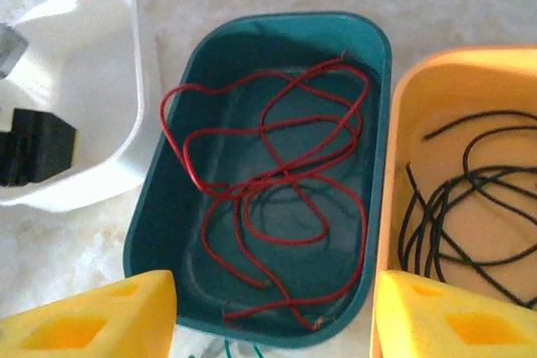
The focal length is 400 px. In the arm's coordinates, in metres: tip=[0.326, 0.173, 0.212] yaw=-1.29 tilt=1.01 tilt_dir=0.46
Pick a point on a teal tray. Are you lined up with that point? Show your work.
Teal tray: at (289, 42)
Where the gripper would land if lowered vertically: (358, 341)
Gap right in the image ≈ -0.028 m
Gap up in the image ≈ 0.232 m
Image right, in the arm's axes = (cos(yaw), sin(yaw)) = (cos(-1.29), sin(-1.29)) = (0.277, -0.961)
Image up, in the arm's axes = (-sin(yaw), cos(yaw)) = (0.961, 0.277)
Move = gap right * image right + gap up * image up = -0.028 * (0.277, -0.961) + 0.232 * (0.961, 0.277) = (0.215, 0.091) m
New position = tip + move = (0.326, 0.173) + (0.215, 0.091) = (0.541, 0.264) m
Distance to move = sqrt(0.215^2 + 0.091^2) = 0.233 m
Lined up (within 0.02 m)? 0.233 >= 0.02, so no
